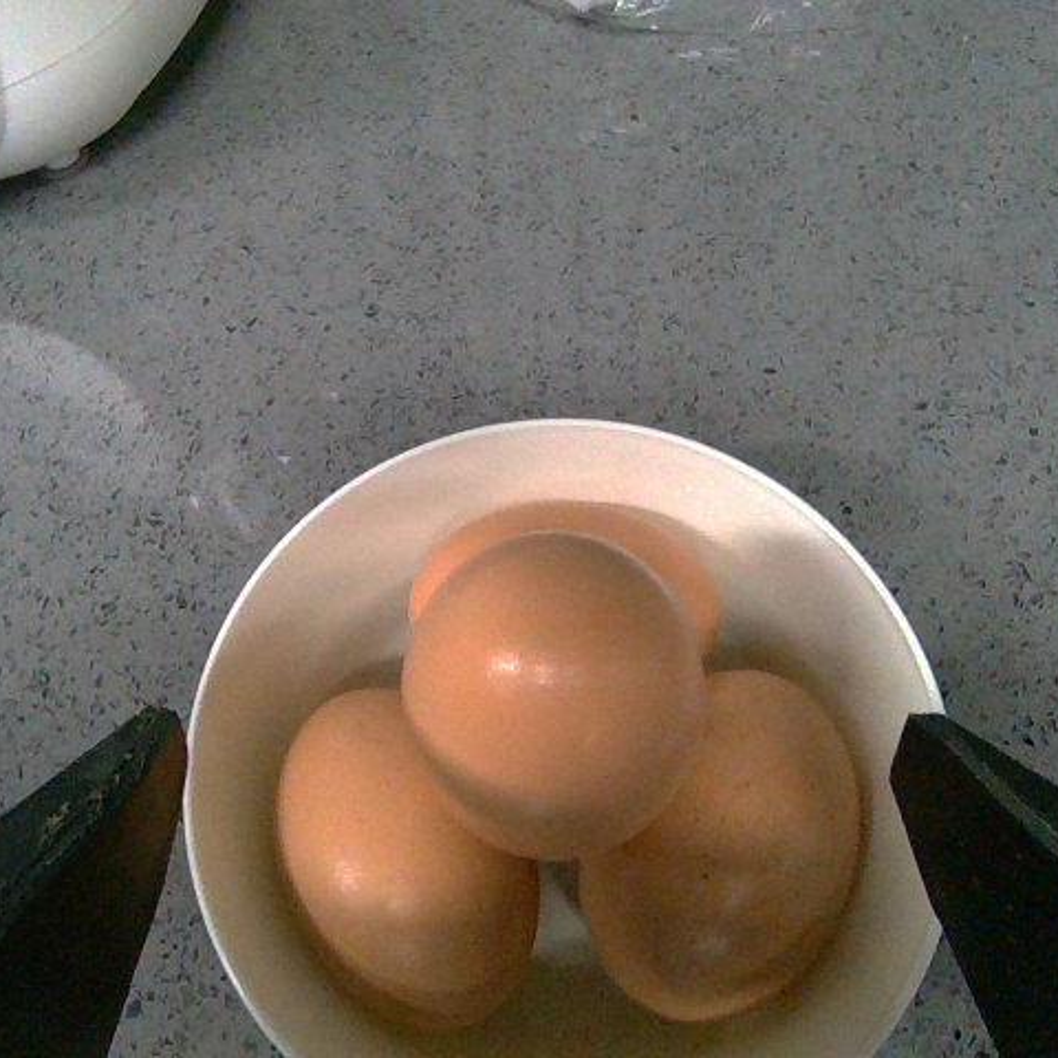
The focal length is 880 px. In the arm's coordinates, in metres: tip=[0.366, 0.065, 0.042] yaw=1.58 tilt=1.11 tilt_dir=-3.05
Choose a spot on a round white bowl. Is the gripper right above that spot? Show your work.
Round white bowl: pixel (314, 627)
Going straight down, the gripper lands at: (526, 762)
Error right in the image ≈ -0.041 m
Error up in the image ≈ 0.037 m
Image right, in the arm's axes = (cos(yaw), sin(yaw)) = (cos(1.58), sin(1.58)) = (-0.009, 1.000)
Image up, in the arm's axes = (-sin(yaw), cos(yaw)) = (-1.000, -0.009)
Move = error right × image right + error up × image up = -0.041 × (-0.009, 1.000) + 0.037 × (-1.000, -0.009) = (-0.037, -0.041) m
Target = tip + move = (0.366, 0.065) + (-0.037, -0.041) = (0.329, 0.024) m
Length of the move = √((-0.037)² + (-0.041)²) = 0.055 m
Lined up (within 0.02 m)? 0.055 ≥ 0.02, so no
